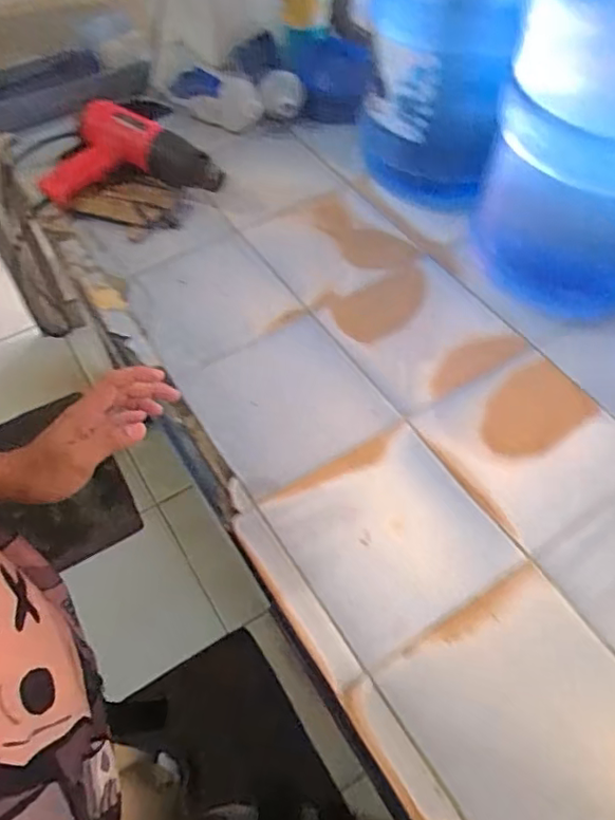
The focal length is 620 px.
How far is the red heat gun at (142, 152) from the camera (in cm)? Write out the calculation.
Opposite edges: (38, 186), (221, 169)
Actual span ≈ 27.8 cm
Apparent span = √((221 - 38)² + (186 - 169)²) = 184 px
Depth = focal length · actual span / apparent span = 620 · 27.8 / 184 = 93.7 cm
